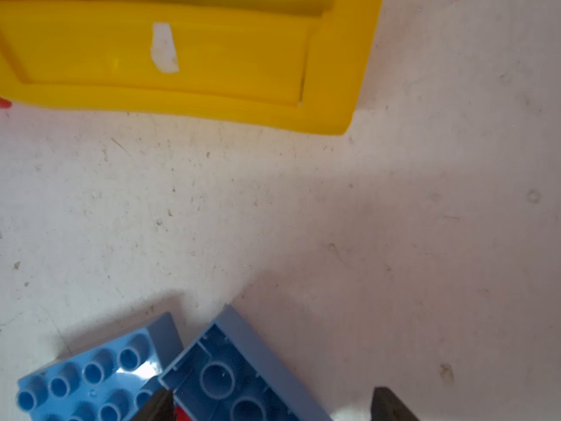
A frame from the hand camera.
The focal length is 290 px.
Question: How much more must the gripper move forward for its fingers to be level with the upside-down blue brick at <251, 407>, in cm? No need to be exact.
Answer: 1cm.

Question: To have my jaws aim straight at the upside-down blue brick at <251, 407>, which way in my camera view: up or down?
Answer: Down.

